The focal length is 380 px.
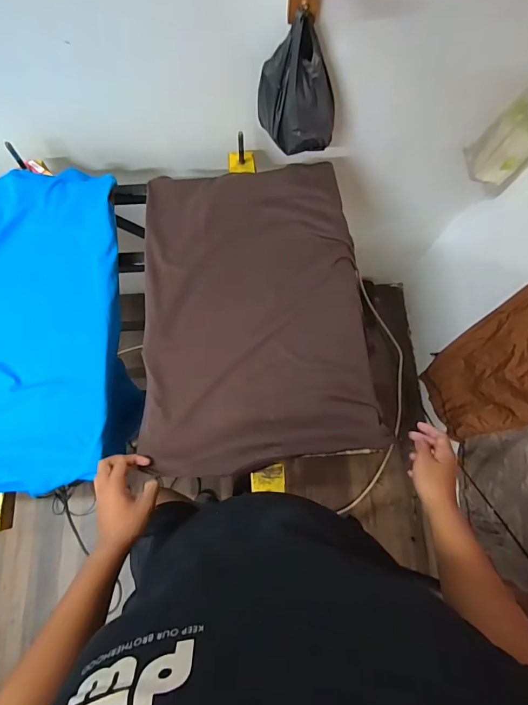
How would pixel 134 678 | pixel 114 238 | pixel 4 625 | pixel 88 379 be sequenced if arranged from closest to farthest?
pixel 134 678 → pixel 88 379 → pixel 114 238 → pixel 4 625

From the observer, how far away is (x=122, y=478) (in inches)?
22.95

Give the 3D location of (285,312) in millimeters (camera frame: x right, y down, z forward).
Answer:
(38, -77, 742)

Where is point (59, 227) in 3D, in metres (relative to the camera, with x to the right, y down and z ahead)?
(-0.426, -0.258, 0.782)

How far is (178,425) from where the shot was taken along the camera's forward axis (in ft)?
2.204

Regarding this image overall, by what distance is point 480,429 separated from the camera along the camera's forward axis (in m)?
1.158

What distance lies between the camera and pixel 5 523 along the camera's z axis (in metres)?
0.637

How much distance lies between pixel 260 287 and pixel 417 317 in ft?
3.322

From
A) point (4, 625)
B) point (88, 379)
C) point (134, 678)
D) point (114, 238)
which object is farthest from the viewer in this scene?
point (4, 625)

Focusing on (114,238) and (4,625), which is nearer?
(114,238)

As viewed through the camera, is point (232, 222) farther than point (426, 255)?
No

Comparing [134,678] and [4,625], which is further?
[4,625]

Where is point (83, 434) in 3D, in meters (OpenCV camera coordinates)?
(-0.317, 0.144, 0.652)

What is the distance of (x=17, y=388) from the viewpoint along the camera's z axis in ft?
2.195

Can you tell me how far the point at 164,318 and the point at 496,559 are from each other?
3.688 ft

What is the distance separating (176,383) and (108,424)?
0.458 feet

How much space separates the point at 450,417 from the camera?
1292 millimetres

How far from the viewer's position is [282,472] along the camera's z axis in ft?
2.197

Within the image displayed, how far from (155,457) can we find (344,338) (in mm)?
404

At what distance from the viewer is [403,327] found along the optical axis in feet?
5.403

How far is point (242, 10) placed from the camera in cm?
100.7

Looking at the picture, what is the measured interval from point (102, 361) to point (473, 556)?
65.2 cm

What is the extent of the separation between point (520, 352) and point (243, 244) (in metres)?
0.747
